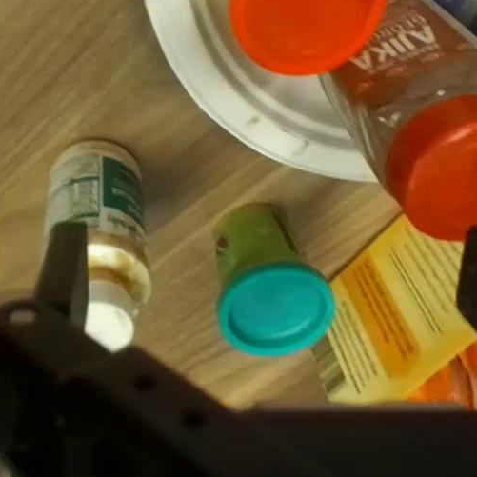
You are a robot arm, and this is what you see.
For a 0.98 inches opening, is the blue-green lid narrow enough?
No
